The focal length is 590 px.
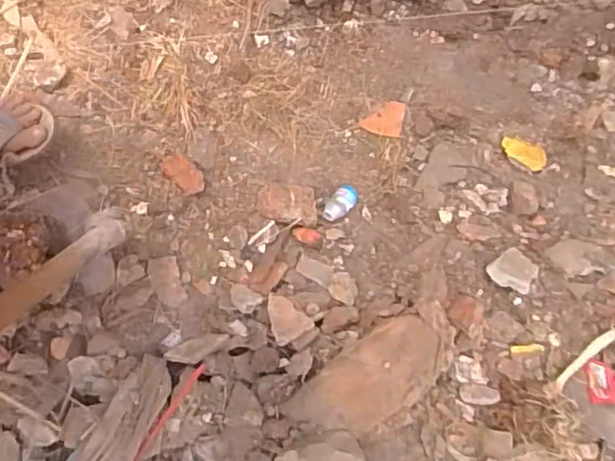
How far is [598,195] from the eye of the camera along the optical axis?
4.107 ft

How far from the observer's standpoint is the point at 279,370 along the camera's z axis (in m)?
0.950

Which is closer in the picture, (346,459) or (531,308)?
(346,459)

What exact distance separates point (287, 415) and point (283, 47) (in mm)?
743

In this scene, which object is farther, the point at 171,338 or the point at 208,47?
the point at 208,47

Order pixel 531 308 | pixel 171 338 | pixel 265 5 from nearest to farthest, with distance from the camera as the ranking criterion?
pixel 171 338, pixel 531 308, pixel 265 5

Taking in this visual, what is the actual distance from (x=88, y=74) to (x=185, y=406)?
2.141 feet

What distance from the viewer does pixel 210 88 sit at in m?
1.182

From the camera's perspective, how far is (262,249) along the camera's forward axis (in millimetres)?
1063

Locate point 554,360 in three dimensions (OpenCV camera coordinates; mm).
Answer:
(375, 197, 1051)

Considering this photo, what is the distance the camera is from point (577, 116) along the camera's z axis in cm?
139.6

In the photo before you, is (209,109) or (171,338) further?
(209,109)

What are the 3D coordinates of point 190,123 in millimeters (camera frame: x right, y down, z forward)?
(-233, -212, 1135)

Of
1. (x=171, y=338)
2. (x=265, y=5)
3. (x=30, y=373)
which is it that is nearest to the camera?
(x=30, y=373)

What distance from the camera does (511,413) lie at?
0.988m

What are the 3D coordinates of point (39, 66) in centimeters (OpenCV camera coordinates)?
(-52.6, -32.0, 106.2)

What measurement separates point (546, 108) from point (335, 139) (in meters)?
0.493

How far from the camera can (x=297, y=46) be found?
1253 millimetres

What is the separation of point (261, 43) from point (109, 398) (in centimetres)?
75.9

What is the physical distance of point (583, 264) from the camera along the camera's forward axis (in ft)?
3.699

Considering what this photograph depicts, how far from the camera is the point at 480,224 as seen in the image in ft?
3.881

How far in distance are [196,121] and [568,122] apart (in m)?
0.812

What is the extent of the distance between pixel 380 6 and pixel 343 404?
2.810 feet
